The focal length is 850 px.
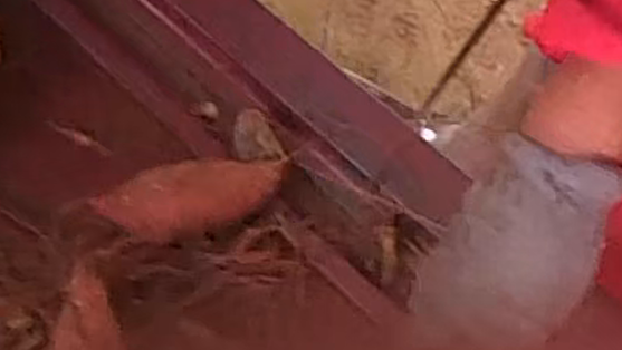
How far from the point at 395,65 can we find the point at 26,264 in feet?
3.390

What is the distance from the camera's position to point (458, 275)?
369 millimetres

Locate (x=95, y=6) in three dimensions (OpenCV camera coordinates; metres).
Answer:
(-0.165, -0.130, 0.650)

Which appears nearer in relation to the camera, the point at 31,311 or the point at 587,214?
the point at 587,214

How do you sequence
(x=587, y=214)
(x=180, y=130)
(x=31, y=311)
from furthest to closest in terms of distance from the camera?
(x=180, y=130)
(x=31, y=311)
(x=587, y=214)

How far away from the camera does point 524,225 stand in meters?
0.359

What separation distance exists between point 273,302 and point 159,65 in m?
0.206

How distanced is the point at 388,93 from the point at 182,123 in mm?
894

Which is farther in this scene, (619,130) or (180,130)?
(180,130)

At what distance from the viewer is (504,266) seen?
0.358 m

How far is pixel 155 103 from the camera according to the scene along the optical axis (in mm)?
623

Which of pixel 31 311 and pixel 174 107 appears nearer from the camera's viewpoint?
pixel 31 311

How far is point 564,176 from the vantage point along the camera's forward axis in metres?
0.357

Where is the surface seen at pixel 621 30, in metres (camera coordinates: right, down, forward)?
(0.124, -0.058, 0.346)

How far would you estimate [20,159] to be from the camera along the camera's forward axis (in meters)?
0.605

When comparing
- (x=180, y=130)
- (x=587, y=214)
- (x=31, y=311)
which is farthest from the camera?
(x=180, y=130)

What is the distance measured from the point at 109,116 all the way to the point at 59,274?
12.8 centimetres

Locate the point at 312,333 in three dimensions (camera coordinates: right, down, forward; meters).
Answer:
(0.001, 0.102, 0.542)

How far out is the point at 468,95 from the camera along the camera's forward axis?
147.0 centimetres

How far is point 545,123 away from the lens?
373 mm

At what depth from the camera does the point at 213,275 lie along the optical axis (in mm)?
562

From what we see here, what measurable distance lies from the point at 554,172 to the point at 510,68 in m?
1.162

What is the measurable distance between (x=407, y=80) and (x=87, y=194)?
3.183 ft
